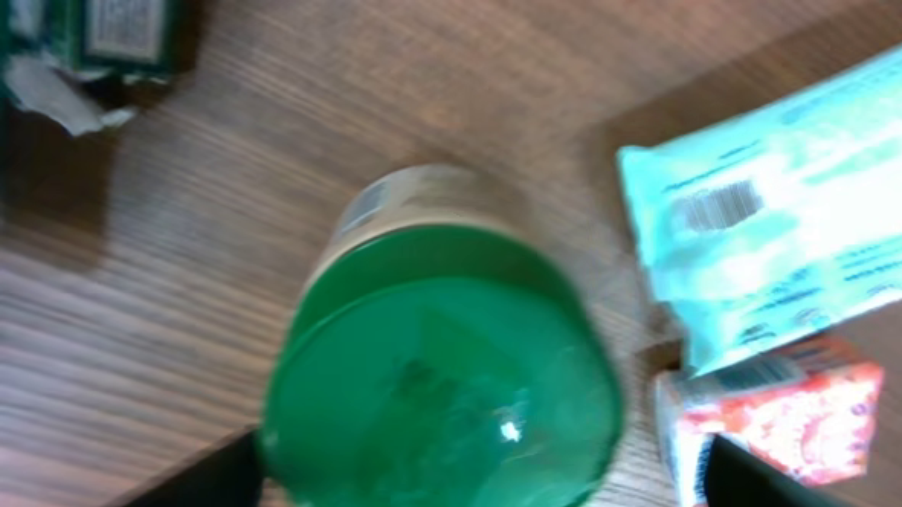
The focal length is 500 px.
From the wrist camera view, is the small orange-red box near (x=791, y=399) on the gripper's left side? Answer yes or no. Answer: no
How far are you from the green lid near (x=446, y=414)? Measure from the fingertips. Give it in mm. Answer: 23 millimeters
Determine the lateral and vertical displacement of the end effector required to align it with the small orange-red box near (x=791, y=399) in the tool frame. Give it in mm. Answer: right: 108 millimeters / down: 41 millimeters
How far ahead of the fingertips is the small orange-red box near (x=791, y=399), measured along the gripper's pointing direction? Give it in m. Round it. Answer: 0.07 meters
